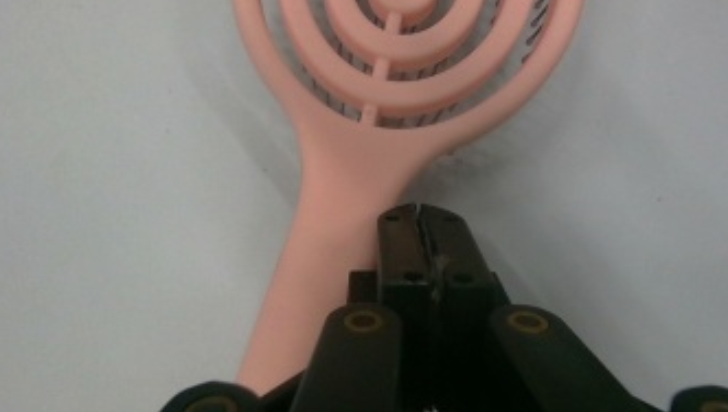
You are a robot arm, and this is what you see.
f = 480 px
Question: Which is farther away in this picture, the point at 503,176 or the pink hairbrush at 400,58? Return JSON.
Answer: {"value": "point at 503,176"}

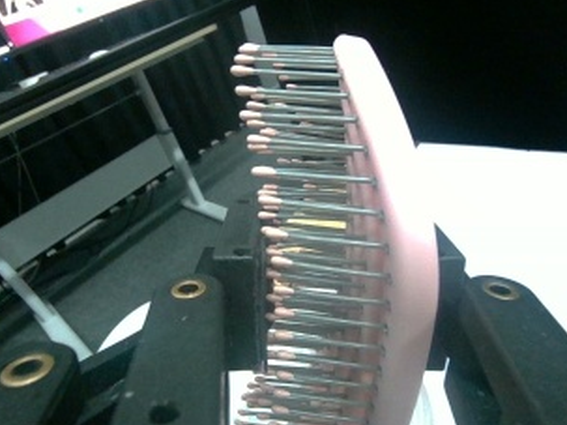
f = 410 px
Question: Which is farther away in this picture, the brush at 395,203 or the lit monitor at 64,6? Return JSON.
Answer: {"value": "lit monitor"}

